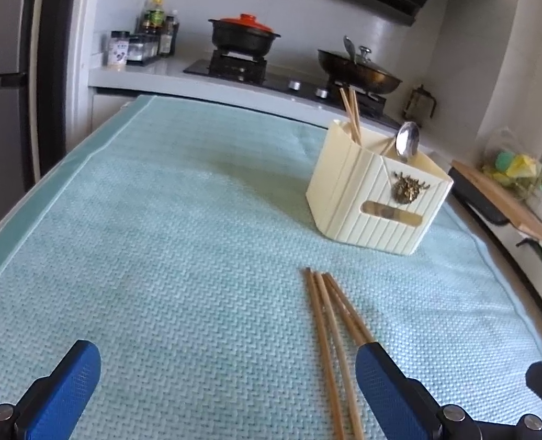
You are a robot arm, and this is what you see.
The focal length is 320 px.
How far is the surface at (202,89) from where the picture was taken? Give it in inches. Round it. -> 31 inches
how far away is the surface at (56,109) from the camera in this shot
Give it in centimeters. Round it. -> 69 centimeters
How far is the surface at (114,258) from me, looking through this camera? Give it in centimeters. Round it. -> 27 centimeters
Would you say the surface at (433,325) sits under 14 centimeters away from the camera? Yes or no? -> no
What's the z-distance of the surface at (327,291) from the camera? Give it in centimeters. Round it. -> 32 centimeters
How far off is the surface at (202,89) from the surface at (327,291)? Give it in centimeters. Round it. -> 66 centimeters
